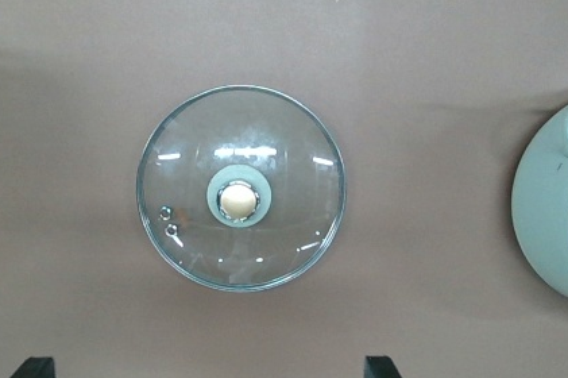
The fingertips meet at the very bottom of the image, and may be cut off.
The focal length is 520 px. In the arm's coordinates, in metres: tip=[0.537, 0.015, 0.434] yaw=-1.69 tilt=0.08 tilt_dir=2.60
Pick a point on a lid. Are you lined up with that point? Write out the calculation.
Lid: at (242, 172)
Spot straight below the gripper: (247, 164)
Gap right in the picture ≈ -0.006 m
Gap up in the picture ≈ -0.006 m
Picture right, in the arm's axes = (cos(yaw), sin(yaw)) = (cos(-1.69), sin(-1.69)) = (-0.119, -0.993)
Picture up, in the arm's axes = (-sin(yaw), cos(yaw)) = (0.993, -0.119)
Move = gap right × picture right + gap up × picture up = -0.006 × (-0.119, -0.993) + (-0.006) × (0.993, -0.119) = (-0.005, 0.007) m
Goal = tip + move = (0.537, 0.015) + (-0.005, 0.007) = (0.532, 0.022) m
Length of the move = √((-0.005)² + 0.007²) = 0.009 m
Lined up (within 0.02 m)? 0.009 < 0.02, so yes
